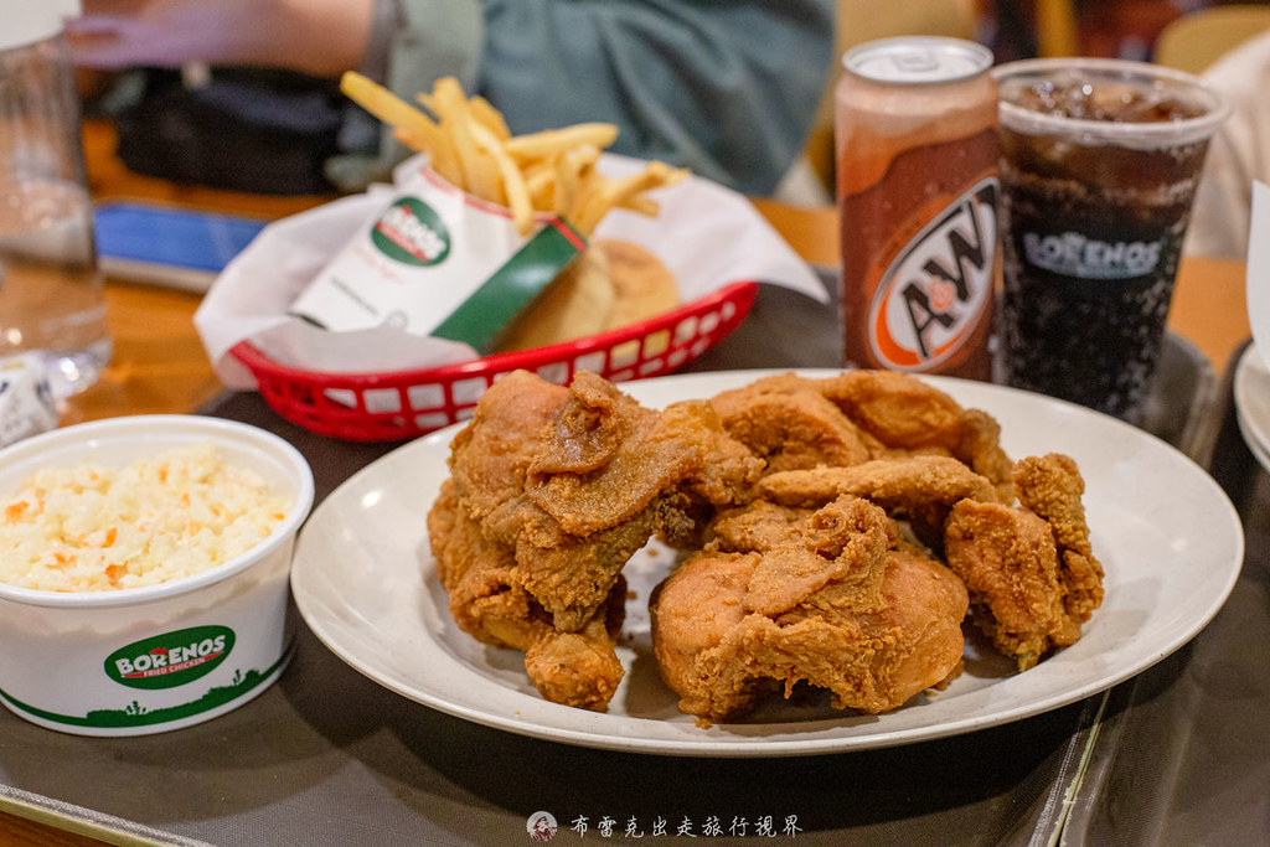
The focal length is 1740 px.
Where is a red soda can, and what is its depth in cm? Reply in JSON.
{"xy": [918, 205], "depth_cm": 63.4}
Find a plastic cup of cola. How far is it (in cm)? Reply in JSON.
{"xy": [1095, 221], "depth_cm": 63.2}
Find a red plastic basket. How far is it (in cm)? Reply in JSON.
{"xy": [470, 381], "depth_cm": 66.0}
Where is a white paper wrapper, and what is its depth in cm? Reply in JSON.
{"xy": [316, 235], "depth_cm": 75.4}
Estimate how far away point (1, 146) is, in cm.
71.9
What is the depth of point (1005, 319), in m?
0.690
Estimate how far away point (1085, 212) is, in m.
0.633
